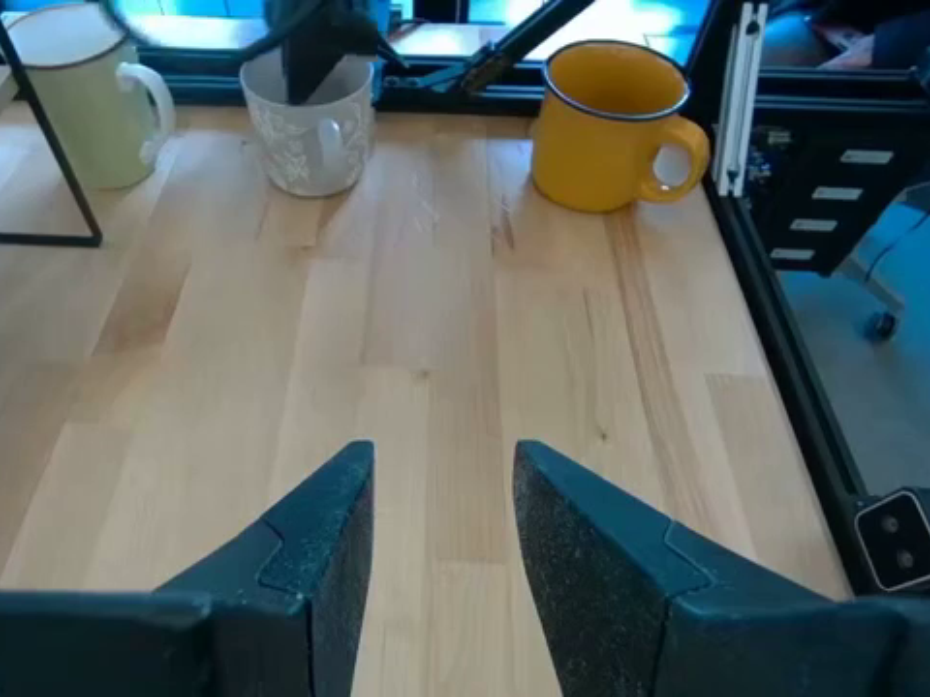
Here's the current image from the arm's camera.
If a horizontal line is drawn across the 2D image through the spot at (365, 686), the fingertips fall above it.
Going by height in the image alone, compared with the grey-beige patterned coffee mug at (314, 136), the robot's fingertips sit lower.
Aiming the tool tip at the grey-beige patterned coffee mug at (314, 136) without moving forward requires 6.5 cm left and 4.9 cm up.
